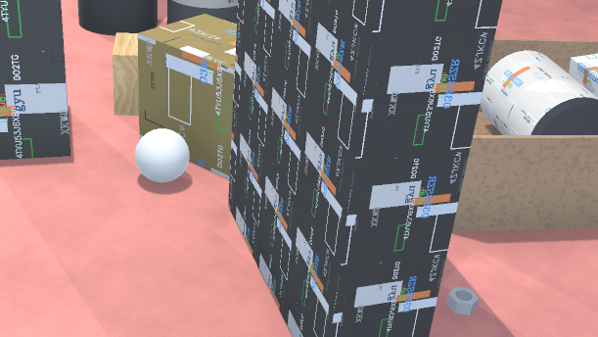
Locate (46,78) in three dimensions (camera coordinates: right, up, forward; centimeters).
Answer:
(-18.5, 6.5, 56.1)

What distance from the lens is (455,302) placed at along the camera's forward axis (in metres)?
0.46

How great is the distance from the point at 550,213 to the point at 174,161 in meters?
0.27

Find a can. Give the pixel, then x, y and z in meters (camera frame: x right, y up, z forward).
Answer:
[541, 99], at (0.190, 0.054, 0.603)

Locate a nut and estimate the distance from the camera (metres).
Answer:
[462, 301], 0.465 metres

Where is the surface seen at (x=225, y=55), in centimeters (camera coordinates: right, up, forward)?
(-5.4, 8.3, 56.2)

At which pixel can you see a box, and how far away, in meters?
(19,39), 0.542 meters

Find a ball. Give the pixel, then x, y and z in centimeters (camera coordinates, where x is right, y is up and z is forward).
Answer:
(161, 155), at (-9.8, 0.9, 54.9)

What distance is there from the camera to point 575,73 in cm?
67.5

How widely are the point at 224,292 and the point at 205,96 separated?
166 mm

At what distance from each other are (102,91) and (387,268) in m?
0.42

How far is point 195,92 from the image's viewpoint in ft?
1.88

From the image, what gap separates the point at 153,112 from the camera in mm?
610

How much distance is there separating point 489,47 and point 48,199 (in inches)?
13.50

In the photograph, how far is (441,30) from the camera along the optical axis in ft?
1.03

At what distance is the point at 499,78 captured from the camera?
0.66 m

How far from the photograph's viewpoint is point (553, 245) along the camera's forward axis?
0.54 m

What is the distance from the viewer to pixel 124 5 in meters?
0.82
